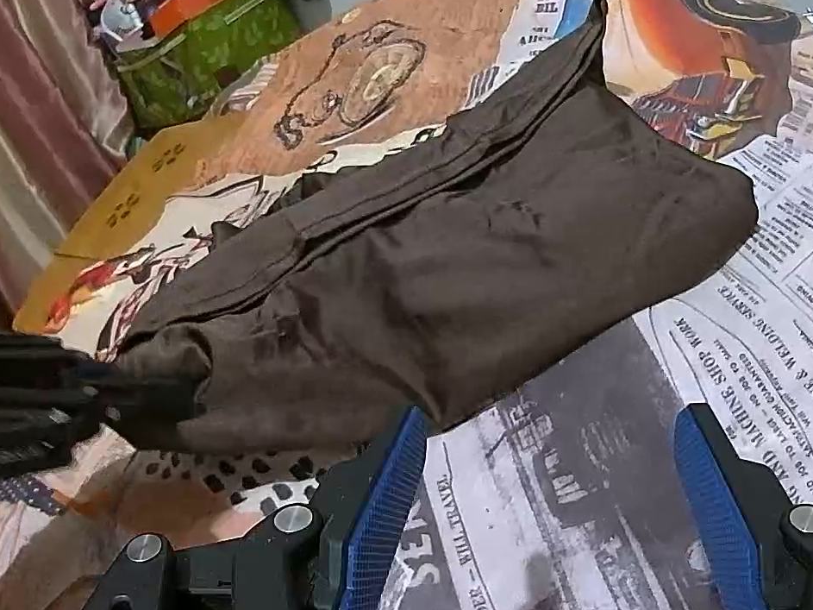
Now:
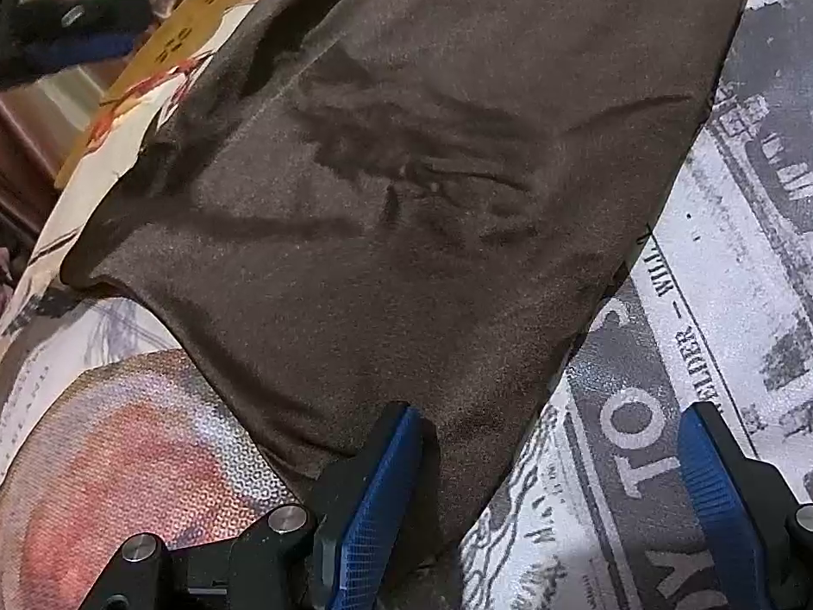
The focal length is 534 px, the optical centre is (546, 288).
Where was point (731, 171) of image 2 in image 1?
[520, 477]
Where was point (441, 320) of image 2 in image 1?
hidden
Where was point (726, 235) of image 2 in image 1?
[511, 525]
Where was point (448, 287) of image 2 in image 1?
hidden
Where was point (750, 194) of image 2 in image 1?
[531, 496]
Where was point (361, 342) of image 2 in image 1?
hidden
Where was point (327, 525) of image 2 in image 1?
on the gripper
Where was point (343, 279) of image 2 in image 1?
hidden
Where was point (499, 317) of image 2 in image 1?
hidden
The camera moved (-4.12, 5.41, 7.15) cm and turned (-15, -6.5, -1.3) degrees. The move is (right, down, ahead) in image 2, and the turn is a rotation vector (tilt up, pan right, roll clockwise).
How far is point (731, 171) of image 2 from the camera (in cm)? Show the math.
Same point in image 1: (520, 477)
Lens distortion: too large to triangulate
Depth ~ 14.3 cm
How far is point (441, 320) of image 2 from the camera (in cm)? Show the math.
Same point in image 1: hidden, so can't triangulate
Depth ~ 13.1 cm
